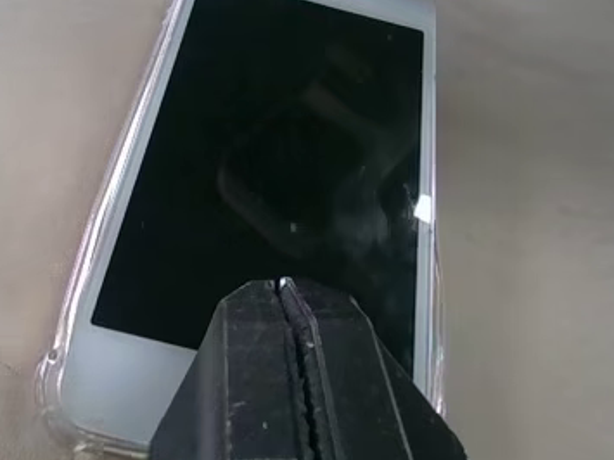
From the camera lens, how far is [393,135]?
0.141 metres

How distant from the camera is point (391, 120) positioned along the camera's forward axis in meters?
0.143

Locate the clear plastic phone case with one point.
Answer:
(87, 244)

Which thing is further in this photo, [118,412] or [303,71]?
[303,71]

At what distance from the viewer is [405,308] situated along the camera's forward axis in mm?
117

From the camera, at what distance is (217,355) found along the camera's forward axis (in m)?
0.075

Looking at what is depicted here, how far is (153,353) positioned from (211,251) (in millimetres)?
21

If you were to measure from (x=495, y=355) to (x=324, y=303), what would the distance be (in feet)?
0.161

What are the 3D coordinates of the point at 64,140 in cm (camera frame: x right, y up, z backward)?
(-4.6, 1.7, -12.6)

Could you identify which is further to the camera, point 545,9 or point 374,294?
point 545,9

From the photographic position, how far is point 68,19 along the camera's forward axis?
0.148 meters

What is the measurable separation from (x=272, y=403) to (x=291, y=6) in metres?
0.108

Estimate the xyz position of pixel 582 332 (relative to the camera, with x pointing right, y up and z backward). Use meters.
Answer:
(0.049, -0.019, -0.128)

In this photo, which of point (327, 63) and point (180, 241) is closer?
point (180, 241)

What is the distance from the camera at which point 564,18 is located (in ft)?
0.652

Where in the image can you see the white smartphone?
(260,172)

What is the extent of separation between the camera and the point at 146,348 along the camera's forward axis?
99mm

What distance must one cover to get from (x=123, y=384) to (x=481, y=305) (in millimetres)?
66

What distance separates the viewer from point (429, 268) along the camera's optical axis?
0.407 ft
